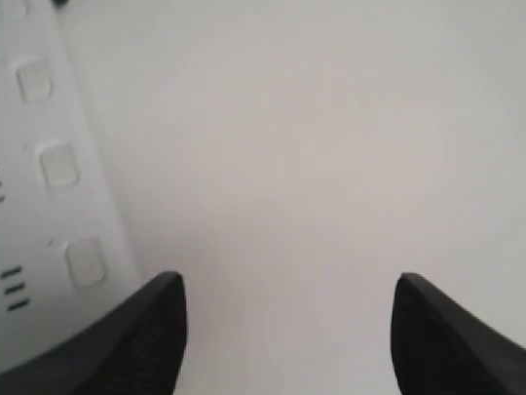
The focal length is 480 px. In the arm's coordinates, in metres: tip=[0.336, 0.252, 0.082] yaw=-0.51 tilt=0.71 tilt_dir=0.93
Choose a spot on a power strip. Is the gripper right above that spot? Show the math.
Power strip: at (12, 178)
Going straight down, the gripper lands at: (255, 348)
Error right in the picture ≈ -0.101 m
Error up in the picture ≈ 0.062 m
Picture right, in the arm's axes = (cos(yaw), sin(yaw)) = (cos(-0.51), sin(-0.51)) = (0.873, -0.488)
Picture up, in the arm's axes = (-sin(yaw), cos(yaw)) = (0.488, 0.873)
Move = error right × picture right + error up × picture up = -0.101 × (0.873, -0.488) + 0.062 × (0.488, 0.873) = (-0.058, 0.103) m
Goal = tip + move = (0.336, 0.252) + (-0.058, 0.103) = (0.278, 0.355) m
Distance to move = √((-0.058)² + 0.103²) = 0.118 m
Lined up (within 0.02 m)? 0.118 ≥ 0.02, so no
